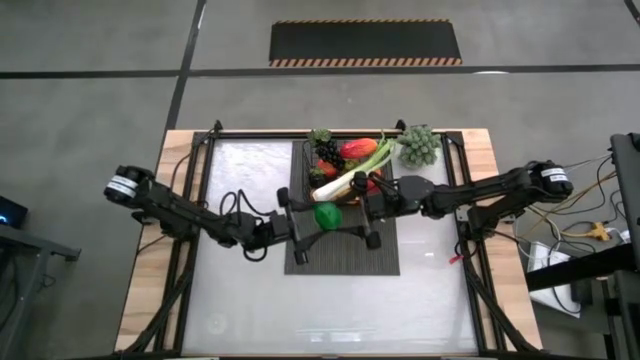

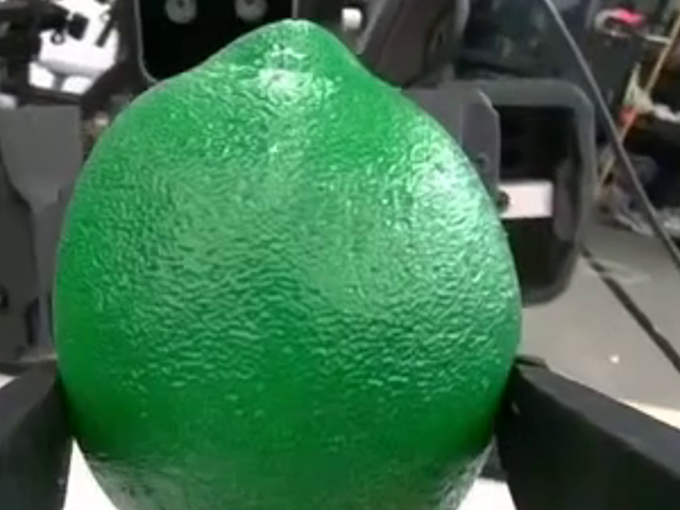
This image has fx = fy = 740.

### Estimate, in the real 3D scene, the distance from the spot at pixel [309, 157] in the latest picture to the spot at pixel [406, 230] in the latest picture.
Approximately 1.5cm.

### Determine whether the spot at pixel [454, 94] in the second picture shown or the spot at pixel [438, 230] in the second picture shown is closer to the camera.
The spot at pixel [438, 230] in the second picture shown.

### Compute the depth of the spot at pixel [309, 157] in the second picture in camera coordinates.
Approximately 9.5cm.

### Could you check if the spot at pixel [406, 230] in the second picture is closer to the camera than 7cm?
No.

